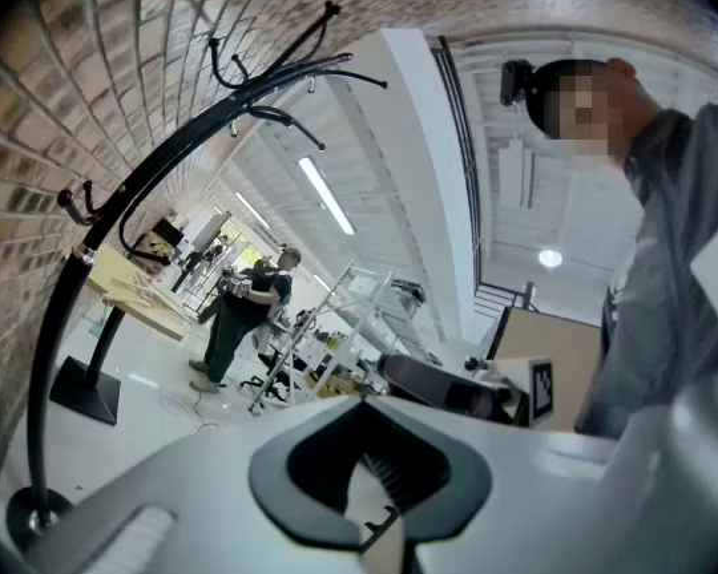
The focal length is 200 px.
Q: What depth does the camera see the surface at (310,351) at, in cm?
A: Roughly 178.8 centimetres
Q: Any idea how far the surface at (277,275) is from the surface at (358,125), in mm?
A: Roughly 1665 millimetres
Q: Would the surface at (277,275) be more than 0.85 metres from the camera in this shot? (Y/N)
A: Y
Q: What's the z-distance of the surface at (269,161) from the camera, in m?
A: Roughly 3.047 metres
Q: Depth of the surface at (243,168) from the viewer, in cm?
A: Roughly 340.2 centimetres
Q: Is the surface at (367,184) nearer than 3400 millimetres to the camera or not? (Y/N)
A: Y
